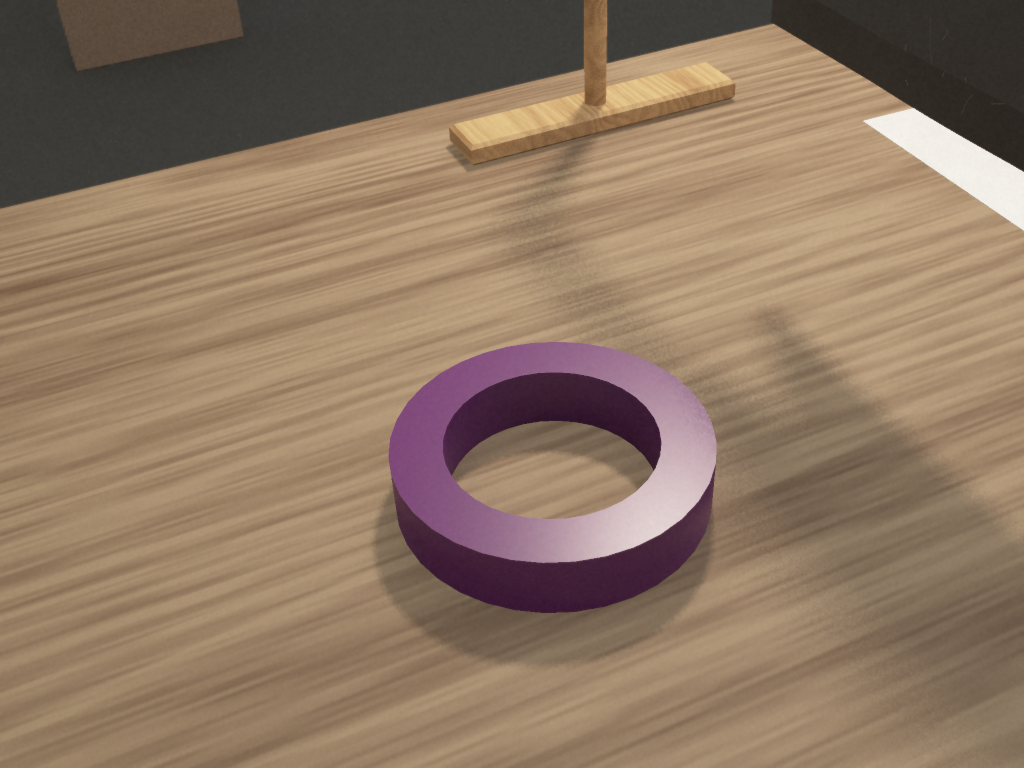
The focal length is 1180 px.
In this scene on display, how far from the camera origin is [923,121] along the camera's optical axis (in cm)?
63.0

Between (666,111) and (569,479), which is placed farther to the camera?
(666,111)

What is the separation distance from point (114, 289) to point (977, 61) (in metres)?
0.374

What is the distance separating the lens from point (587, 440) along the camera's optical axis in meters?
0.445

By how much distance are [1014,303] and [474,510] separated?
0.265m

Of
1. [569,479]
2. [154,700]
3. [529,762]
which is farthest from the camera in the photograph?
[569,479]

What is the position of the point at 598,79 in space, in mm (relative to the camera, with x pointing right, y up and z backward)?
(46, 162, -626)

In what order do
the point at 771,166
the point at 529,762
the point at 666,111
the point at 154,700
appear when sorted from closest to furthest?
the point at 529,762, the point at 154,700, the point at 771,166, the point at 666,111

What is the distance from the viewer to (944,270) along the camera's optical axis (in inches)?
20.56

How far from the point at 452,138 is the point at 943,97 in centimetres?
28.5

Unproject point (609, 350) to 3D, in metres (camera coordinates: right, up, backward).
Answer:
(0.037, 0.013, -0.448)

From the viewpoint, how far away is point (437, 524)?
1.250 feet

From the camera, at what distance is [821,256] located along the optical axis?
0.535 metres

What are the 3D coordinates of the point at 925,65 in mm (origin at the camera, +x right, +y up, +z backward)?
(145, 112, -414)

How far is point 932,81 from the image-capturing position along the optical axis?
413 millimetres

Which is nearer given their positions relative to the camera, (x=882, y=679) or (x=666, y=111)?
(x=882, y=679)

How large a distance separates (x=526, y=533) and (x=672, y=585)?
5.3 cm

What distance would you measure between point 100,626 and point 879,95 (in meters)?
0.497

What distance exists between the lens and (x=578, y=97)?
64.4cm

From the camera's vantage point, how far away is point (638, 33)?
2.908 m

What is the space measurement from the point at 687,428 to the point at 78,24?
2774 millimetres

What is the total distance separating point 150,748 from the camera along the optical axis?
0.348 meters

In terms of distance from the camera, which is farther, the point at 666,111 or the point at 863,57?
the point at 666,111
